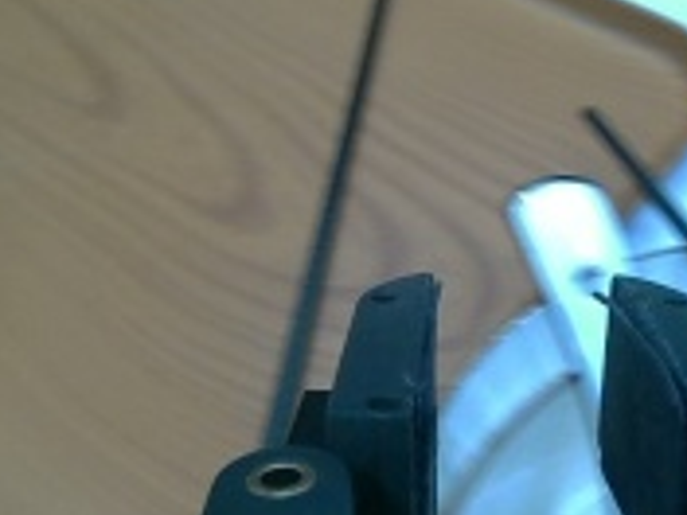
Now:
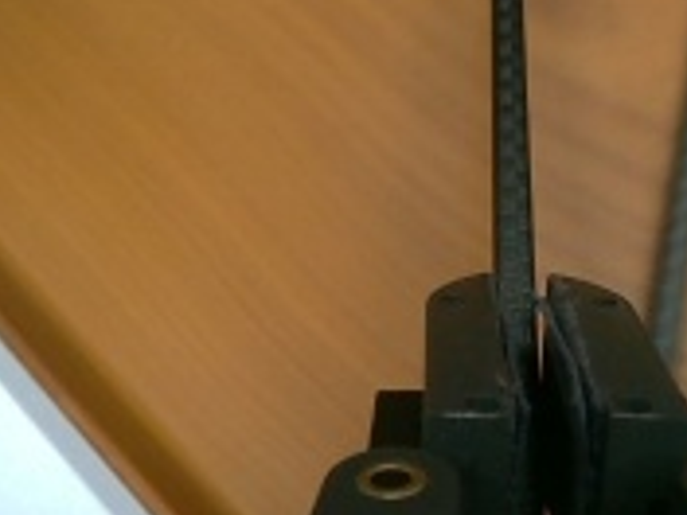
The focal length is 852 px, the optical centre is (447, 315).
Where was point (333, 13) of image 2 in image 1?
[97, 232]
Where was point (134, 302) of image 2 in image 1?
out of view
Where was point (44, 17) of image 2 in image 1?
out of view
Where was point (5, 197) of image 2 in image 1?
out of view
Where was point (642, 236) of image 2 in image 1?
[282, 344]
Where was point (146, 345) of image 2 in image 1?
out of view
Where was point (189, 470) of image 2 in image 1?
out of view
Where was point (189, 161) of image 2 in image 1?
out of view
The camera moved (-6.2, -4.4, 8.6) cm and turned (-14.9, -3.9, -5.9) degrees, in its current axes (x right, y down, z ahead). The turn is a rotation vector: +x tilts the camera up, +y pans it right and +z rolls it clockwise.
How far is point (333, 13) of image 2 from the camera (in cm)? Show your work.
Same point in image 1: (97, 232)
Lens distortion: small
With the camera's turn undone = (97, 232) rotated by (14.9, 3.9, 5.9) degrees = (165, -33)
Parallax in x = 165 - 333 = -168 px
Pixels from centre = 165 - 447 = -282 px
Depth = (focal length × move right - pixels from centre × move ahead) / parallax = (852 × (-6.2) - (-282) × 8.6) / (-168) = (-5282.4 - (-2425.2)) / (-168) = -2857.2 / (-168) = 17.0 cm
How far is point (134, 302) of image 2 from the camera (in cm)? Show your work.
Same point in image 1: out of view, so can't triangulate
Depth ≈ 15.0 cm
